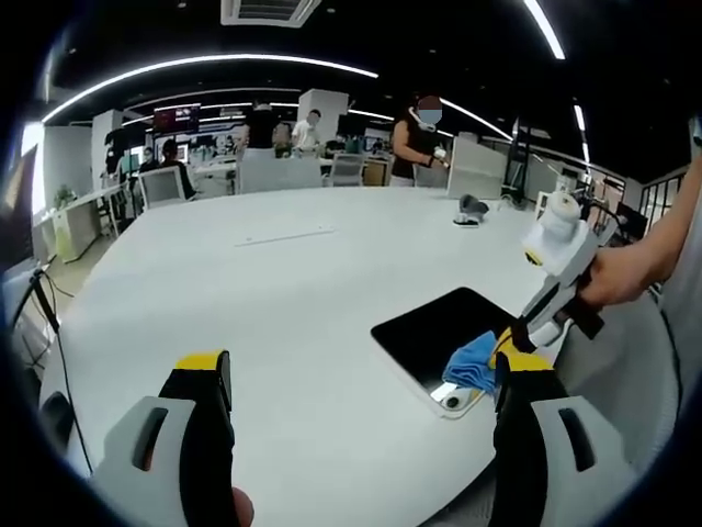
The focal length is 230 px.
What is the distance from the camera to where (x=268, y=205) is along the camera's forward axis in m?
0.855

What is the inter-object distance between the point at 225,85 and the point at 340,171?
15.156 feet

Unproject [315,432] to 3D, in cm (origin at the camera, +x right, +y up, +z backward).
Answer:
(-4.3, -16.0, -17.5)

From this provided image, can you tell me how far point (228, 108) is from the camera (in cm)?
464.3

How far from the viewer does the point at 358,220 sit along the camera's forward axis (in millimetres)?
748

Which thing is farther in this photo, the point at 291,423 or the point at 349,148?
the point at 349,148

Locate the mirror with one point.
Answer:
(433, 329)

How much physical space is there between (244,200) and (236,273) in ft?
2.245

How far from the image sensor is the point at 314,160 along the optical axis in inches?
48.24

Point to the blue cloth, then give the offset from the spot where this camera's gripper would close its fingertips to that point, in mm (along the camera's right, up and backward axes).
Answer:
[472,362], offset (134, -67, -109)

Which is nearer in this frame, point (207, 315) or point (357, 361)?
point (357, 361)

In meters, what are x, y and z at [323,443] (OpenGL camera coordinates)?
(-0.034, -0.166, -0.165)

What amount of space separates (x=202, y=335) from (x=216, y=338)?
26 mm

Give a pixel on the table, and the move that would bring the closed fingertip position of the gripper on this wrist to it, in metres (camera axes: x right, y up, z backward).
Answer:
(274, 264), offset (-0.173, 0.048, -0.330)

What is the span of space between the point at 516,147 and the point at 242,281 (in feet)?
7.967

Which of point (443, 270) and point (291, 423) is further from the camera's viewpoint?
point (443, 270)

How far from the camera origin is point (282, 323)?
0.306 metres

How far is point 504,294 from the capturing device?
40.7 cm

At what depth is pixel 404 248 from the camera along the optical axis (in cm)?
57.1

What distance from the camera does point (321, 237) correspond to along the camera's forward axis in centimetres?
59.7
